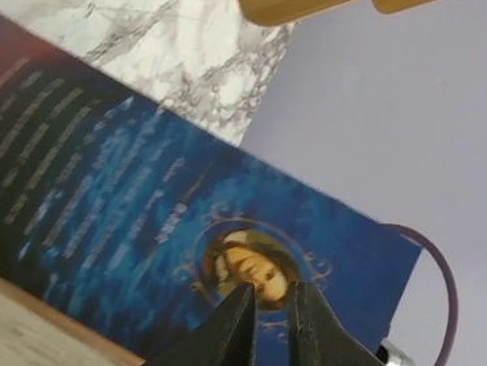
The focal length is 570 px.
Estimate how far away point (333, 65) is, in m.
0.785
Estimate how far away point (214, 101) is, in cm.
60.8
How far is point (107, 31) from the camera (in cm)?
34.4
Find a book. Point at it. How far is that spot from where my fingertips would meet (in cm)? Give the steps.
Where the fingertips would meet: pixel (271, 292), depth ≈ 14.9 cm
Book: pixel (36, 164), depth ≈ 18.3 cm
Ahead = object depth - fingertip depth = 18.3 - 14.9 = 3.4 cm
Right of the fingertips ≈ -7.7 cm
Down from the fingertips ≈ -3.7 cm
Total distance = √(ahead² + right² + down²) = √(3.4² + (-7.7)² + (-3.7)²) = 9.2 cm
